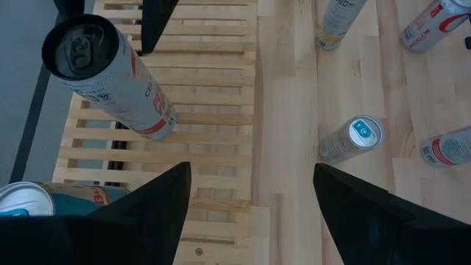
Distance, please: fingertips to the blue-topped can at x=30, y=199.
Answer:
6.4 inches
